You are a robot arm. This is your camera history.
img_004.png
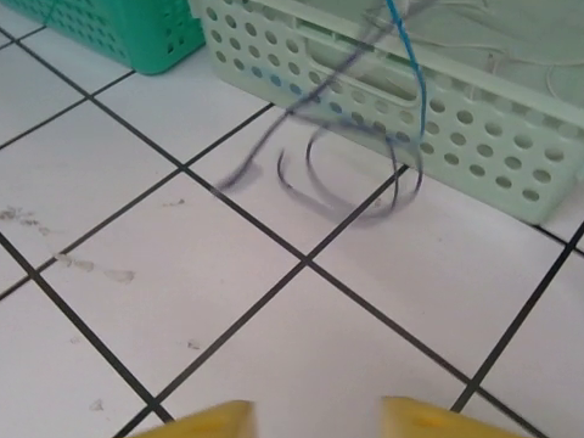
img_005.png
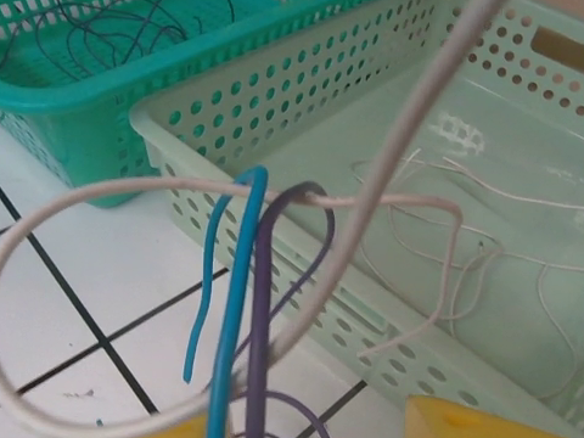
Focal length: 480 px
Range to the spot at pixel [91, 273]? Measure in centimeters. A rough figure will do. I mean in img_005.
About 27 centimetres.

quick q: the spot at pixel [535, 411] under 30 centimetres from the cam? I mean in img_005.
Yep.

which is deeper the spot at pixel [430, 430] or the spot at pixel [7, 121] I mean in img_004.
The spot at pixel [7, 121].

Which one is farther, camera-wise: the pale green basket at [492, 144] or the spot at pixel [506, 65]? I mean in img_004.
The spot at pixel [506, 65].

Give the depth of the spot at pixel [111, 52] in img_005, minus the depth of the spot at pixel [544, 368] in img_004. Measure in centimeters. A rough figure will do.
20 centimetres.

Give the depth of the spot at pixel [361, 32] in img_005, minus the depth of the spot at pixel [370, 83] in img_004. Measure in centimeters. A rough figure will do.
10 centimetres.

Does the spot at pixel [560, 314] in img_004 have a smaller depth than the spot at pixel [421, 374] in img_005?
Nope.

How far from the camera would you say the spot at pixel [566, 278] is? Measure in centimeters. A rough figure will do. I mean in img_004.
About 24 centimetres.

